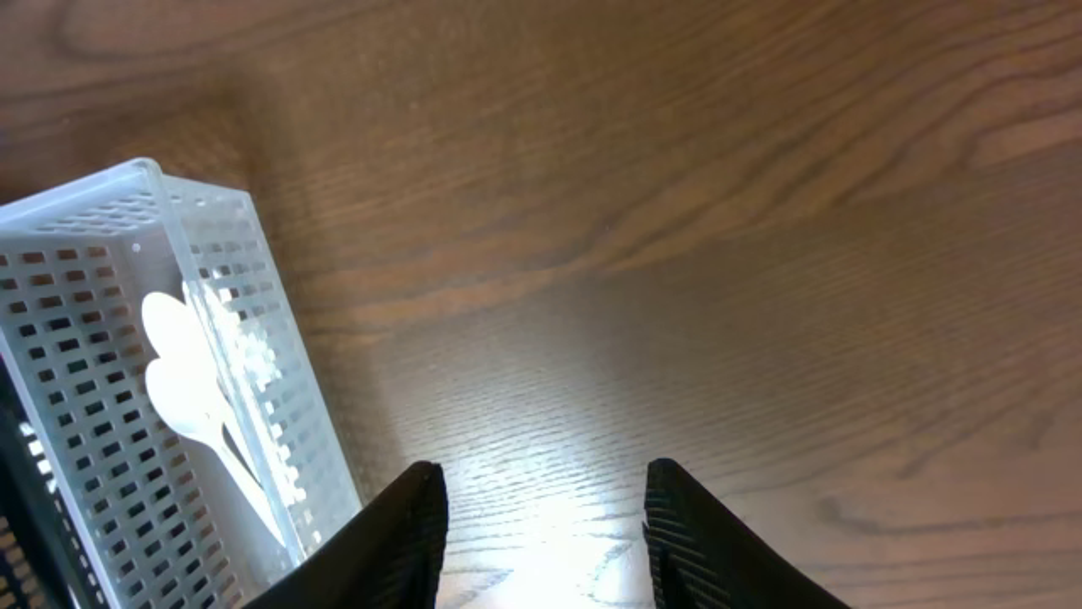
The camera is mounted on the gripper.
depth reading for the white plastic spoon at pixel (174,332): 34.9 cm
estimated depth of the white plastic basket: 34.5 cm
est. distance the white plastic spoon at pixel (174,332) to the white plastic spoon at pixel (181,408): 5.3 cm
